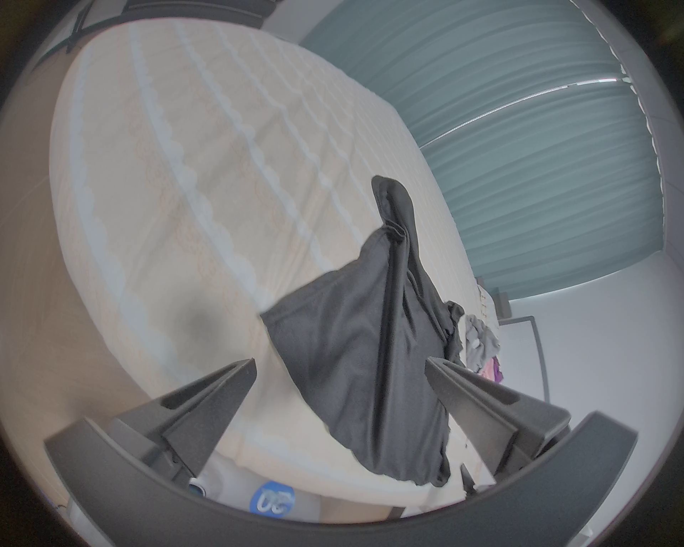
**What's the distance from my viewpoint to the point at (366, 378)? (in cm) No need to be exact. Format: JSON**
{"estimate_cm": 18}

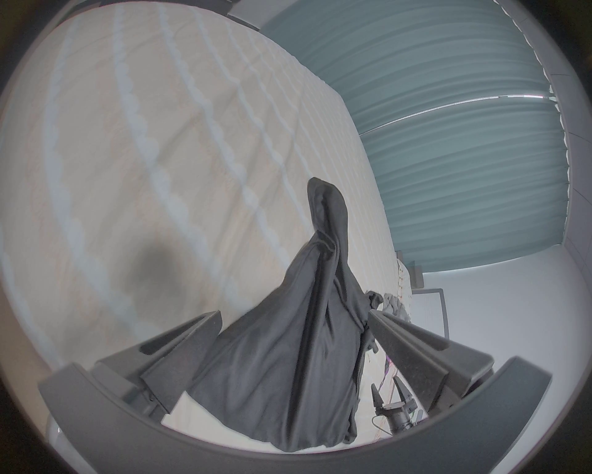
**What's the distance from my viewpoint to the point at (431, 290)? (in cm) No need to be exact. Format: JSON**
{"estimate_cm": 133}

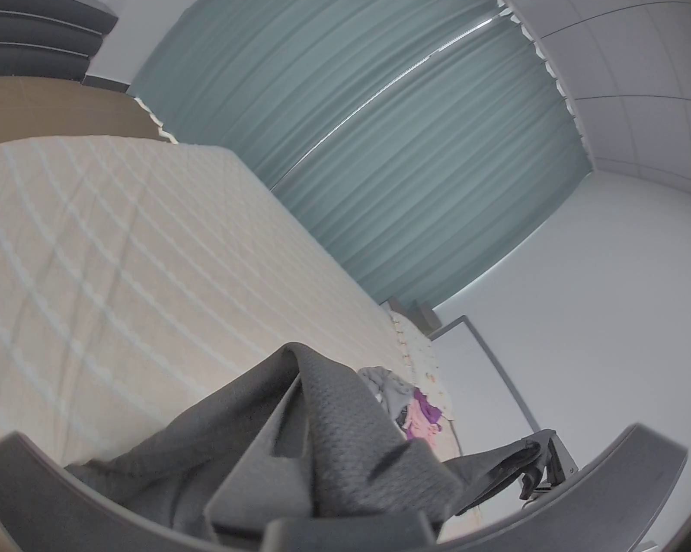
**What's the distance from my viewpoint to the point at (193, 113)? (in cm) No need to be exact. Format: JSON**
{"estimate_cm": 118}

